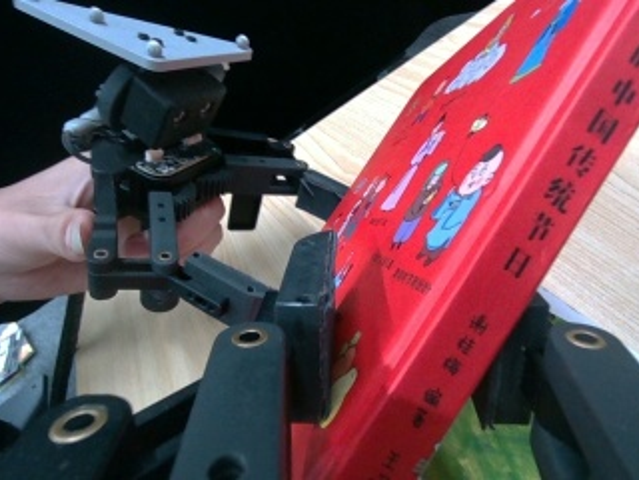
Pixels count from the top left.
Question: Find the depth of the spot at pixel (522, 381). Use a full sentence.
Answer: The spot at pixel (522, 381) appears at a camera distance of 7.4 cm.

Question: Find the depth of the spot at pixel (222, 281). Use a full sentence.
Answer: The spot at pixel (222, 281) appears at a camera distance of 16.9 cm.

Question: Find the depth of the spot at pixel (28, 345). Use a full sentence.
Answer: The spot at pixel (28, 345) appears at a camera distance of 144.0 cm.

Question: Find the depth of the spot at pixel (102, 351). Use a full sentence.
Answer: The spot at pixel (102, 351) appears at a camera distance of 32.9 cm.

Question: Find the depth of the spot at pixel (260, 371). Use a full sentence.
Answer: The spot at pixel (260, 371) appears at a camera distance of 6.2 cm.

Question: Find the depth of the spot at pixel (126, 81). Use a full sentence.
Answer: The spot at pixel (126, 81) appears at a camera distance of 19.5 cm.

